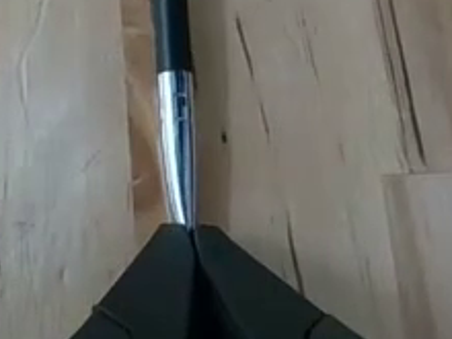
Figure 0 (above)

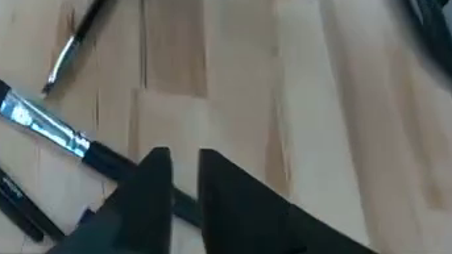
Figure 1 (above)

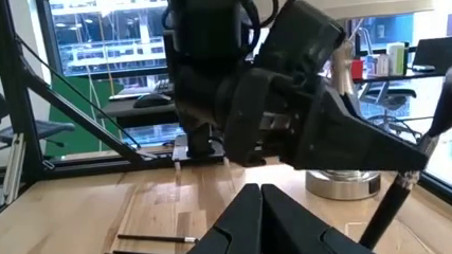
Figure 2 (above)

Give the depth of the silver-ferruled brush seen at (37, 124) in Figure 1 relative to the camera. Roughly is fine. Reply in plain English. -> It's about 0.20 meters away.
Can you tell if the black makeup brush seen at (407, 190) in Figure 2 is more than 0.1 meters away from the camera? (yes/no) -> Yes
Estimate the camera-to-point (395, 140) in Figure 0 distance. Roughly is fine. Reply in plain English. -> Maybe 0.12 meters.
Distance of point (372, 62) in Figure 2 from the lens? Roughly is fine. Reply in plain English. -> 2.34 meters or so.
